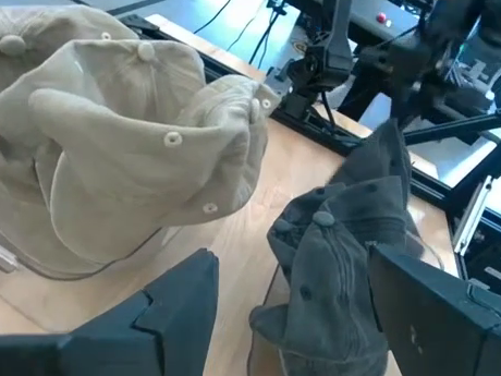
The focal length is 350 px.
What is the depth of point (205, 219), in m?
0.240
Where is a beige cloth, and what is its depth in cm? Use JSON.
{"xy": [100, 149], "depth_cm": 18.4}
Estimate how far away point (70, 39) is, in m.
0.276
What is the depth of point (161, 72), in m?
0.332
